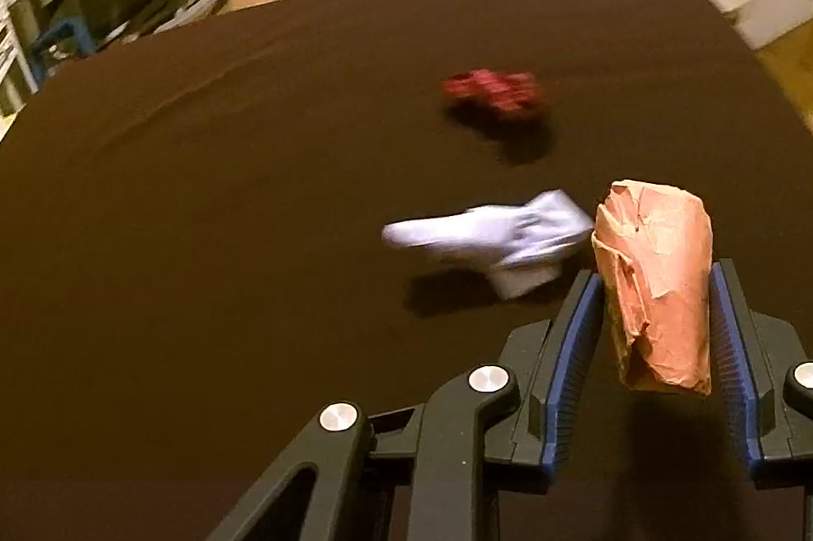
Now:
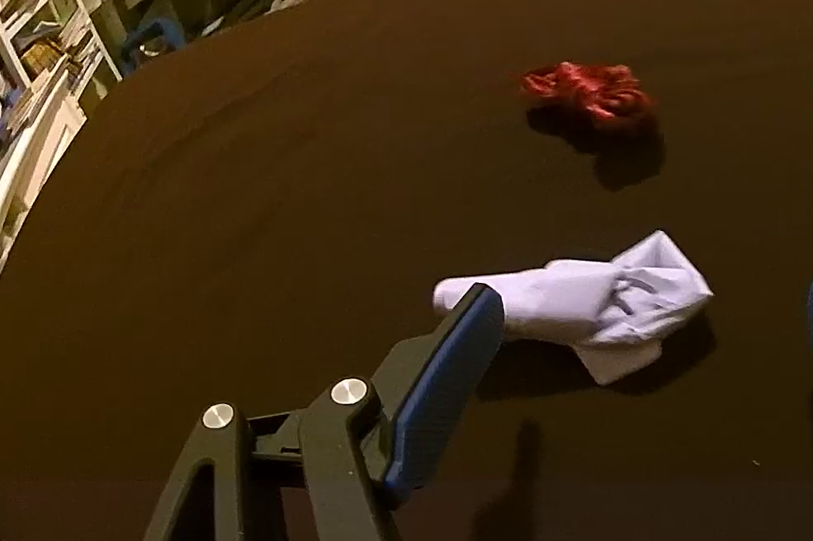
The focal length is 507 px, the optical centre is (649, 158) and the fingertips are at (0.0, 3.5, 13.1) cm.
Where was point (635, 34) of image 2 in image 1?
[532, 48]
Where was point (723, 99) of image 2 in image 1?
[602, 103]
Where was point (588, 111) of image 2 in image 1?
[494, 107]
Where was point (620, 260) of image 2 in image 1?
[526, 206]
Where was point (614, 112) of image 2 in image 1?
[514, 108]
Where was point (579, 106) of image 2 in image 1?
[486, 104]
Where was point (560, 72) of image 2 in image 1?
[473, 78]
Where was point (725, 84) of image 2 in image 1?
[604, 92]
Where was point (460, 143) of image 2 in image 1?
[389, 133]
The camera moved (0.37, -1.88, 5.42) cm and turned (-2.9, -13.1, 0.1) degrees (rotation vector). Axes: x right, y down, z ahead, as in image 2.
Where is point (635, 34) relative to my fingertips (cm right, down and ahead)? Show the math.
In image 1: (532, 48)
Lens distortion: too large to triangulate
Depth ≈ 24.4 cm
Right of the camera = (x - centre x) · depth / focal length = (635 - 649) · 24.4 / 507 = -0.7 cm
Down from the camera = (y - centre y) · depth / focal length = (34 - 158) · 24.4 / 507 = -6.0 cm
Offset = (right, down, depth) - fingertips = (-0.7, -6.0, 24.4) - (0.0, 3.5, 13.1) = (-0.7, -9.5, 11.3) cm
Between the fingers? no
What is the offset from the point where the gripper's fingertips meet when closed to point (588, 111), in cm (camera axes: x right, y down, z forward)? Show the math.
In image 1: (494, 107)
Lens distortion: too large to triangulate
Depth ≈ 17.9 cm
Right of the camera = (x - centre x) · depth / focal length = (588 - 649) · 17.9 / 507 = -2.2 cm
Down from the camera = (y - centre y) · depth / focal length = (111 - 158) · 17.9 / 507 = -1.7 cm
Offset = (right, down, depth) - fingertips = (-2.2, -1.7, 17.9) - (0.0, 3.5, 13.1) = (-2.2, -5.2, 4.8) cm
Between the fingers? no
